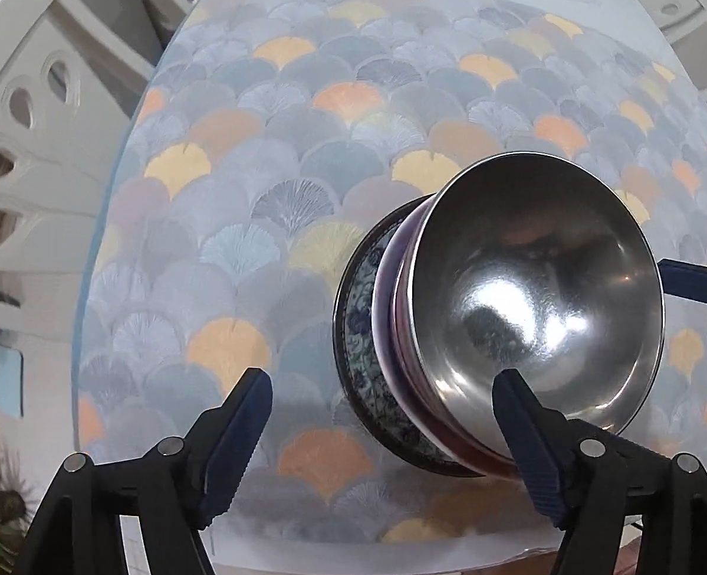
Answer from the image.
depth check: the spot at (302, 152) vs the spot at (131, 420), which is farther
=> spot at (302, 152)
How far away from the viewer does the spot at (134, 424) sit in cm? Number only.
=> 19.6
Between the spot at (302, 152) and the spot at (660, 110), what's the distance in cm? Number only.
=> 41.1
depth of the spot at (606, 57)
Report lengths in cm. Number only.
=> 28.8
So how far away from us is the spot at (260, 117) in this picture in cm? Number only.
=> 24.8
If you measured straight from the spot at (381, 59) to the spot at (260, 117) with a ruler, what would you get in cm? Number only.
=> 11.5
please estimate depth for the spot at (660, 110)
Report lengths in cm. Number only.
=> 27.4
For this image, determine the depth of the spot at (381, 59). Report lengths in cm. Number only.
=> 26.5
